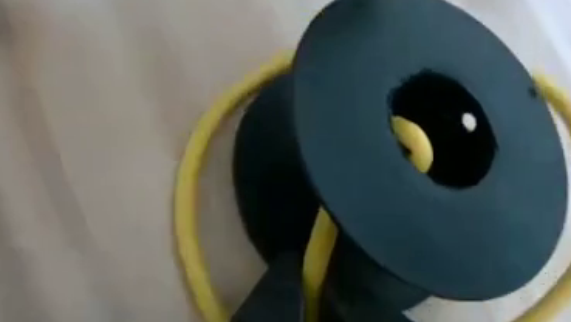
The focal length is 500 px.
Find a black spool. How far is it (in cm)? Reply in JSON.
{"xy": [457, 228], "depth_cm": 9.4}
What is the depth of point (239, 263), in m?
0.11
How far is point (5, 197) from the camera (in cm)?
9.7
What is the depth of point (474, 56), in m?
0.11
